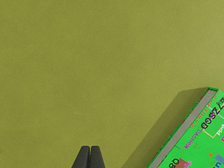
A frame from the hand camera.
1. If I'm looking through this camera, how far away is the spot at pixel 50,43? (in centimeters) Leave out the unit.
14.9
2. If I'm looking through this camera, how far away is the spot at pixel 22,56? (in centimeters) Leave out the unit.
14.7
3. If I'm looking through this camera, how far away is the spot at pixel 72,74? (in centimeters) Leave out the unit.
15.6
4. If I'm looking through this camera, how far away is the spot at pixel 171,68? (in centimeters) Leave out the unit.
17.0
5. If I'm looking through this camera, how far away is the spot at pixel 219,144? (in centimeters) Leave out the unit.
17.3
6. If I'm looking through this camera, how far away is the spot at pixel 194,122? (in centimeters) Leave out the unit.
16.5
